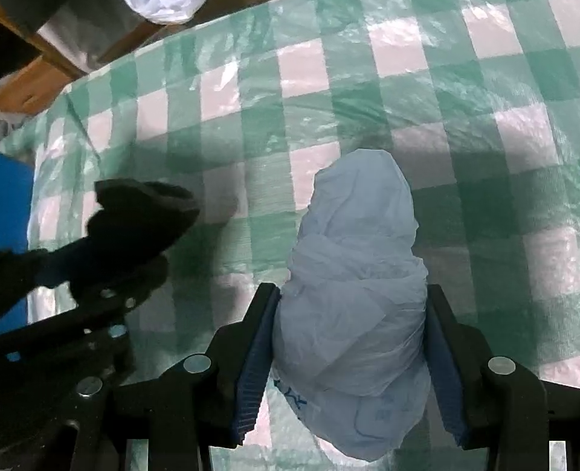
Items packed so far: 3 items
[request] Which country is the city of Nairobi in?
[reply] Kenya
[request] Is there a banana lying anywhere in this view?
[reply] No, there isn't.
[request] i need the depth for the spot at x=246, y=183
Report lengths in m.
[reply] 0.223
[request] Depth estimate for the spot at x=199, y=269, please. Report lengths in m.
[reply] 0.227
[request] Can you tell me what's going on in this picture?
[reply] A pale, wrinkled wrapped bundle sits between the dark jaws of a gripper, over a green and white checked surface, with another dark mechanical part at the left.
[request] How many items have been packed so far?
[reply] So far, 3 items have been packed.
